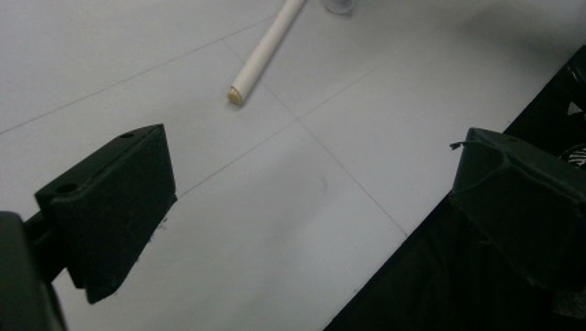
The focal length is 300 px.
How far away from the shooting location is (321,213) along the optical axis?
18.6 centimetres

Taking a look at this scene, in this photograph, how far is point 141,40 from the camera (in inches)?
8.64

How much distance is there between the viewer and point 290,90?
22.3cm

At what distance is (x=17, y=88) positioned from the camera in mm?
186

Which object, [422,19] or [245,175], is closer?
[245,175]

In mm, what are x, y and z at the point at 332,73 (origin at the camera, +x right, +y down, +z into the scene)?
(31, -73, 238)

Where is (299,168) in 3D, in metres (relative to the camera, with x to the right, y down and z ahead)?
(0.004, 0.002, 0.196)

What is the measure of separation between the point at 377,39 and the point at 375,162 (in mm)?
126

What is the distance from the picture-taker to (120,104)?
0.194 meters

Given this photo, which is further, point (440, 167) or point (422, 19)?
point (422, 19)

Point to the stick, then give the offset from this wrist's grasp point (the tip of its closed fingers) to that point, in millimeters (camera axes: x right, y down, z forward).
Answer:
(267, 51), offset (-24, -82, 119)

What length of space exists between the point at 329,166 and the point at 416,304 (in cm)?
9.8

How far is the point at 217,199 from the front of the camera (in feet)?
0.583

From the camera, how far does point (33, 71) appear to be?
19.3 cm

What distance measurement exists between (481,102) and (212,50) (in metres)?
0.229

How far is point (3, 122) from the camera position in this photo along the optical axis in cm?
17.5

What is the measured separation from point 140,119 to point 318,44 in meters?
0.151
